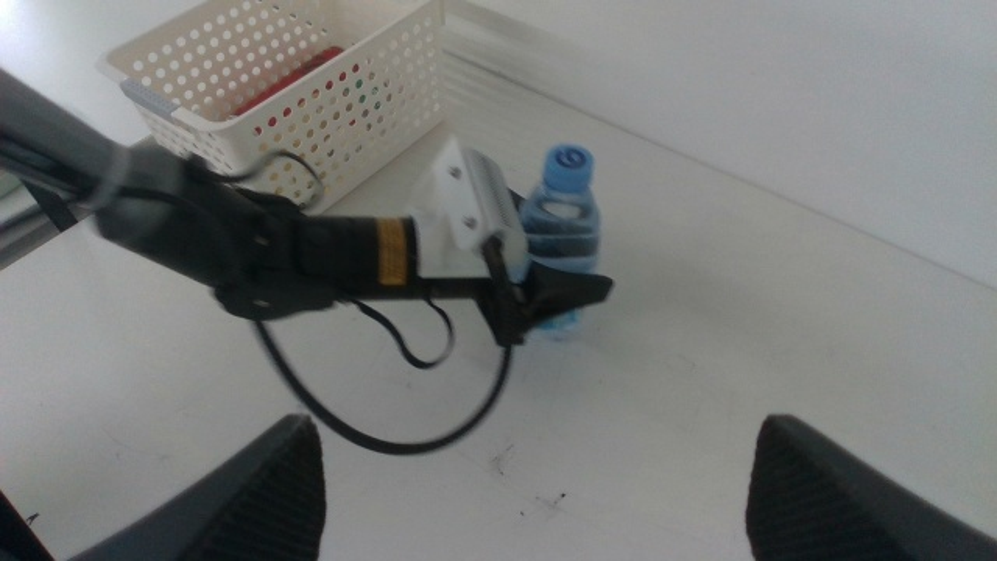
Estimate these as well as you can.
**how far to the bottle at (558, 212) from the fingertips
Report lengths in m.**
0.340

